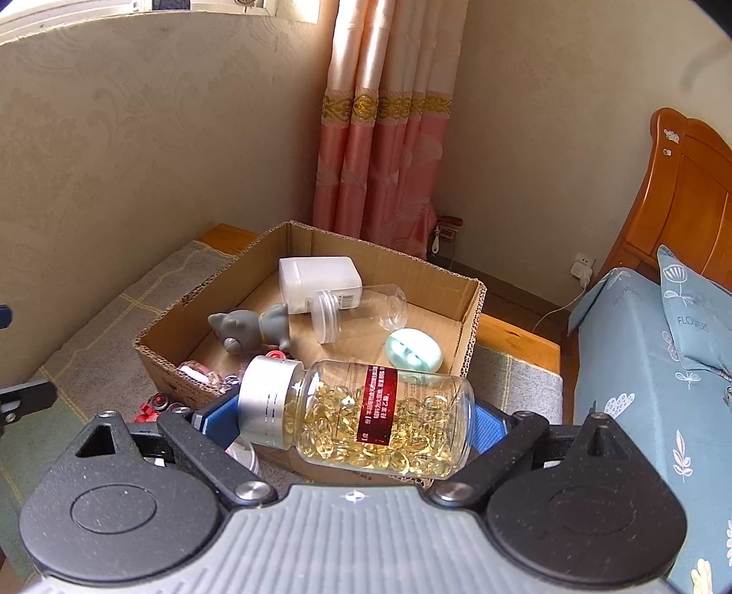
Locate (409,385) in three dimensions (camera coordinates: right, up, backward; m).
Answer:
(0.019, -0.025, -0.117)

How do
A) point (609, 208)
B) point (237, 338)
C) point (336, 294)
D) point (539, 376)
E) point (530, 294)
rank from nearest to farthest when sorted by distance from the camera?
point (237, 338) < point (336, 294) < point (539, 376) < point (609, 208) < point (530, 294)

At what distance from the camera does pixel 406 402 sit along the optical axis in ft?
0.37

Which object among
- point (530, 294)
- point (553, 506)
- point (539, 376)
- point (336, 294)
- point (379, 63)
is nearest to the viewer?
point (553, 506)

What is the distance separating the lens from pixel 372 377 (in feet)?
0.39

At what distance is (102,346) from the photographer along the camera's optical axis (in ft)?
1.02

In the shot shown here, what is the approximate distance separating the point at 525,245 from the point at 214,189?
1157 millimetres

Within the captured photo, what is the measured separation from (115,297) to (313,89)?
1.798ft

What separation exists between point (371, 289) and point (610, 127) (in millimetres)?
1137

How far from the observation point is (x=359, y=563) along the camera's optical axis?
4.0 centimetres

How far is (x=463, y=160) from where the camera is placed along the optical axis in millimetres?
1124

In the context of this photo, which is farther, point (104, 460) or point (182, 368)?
point (182, 368)

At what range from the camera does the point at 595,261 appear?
1.10 meters

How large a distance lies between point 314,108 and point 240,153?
233mm

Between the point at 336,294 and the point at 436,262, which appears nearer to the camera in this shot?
the point at 336,294

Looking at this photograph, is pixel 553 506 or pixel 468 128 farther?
pixel 468 128

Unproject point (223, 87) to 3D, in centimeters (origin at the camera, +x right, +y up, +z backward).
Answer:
(-19.8, 34.3, -40.2)

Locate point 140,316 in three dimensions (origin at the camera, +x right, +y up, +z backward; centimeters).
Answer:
(-25.7, -0.3, -35.1)

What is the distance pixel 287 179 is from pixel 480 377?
55.7 centimetres

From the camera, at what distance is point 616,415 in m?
0.59

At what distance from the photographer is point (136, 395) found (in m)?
0.28

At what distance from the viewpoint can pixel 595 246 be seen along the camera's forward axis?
1058 mm

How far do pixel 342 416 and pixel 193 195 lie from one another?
477 millimetres
